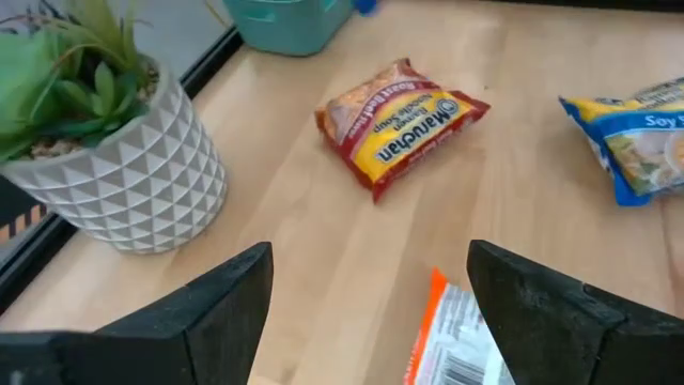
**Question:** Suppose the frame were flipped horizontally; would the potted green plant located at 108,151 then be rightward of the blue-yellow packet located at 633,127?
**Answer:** Yes.

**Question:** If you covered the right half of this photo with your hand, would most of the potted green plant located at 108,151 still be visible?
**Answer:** Yes.

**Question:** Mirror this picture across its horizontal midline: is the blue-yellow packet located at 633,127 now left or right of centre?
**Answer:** Right.

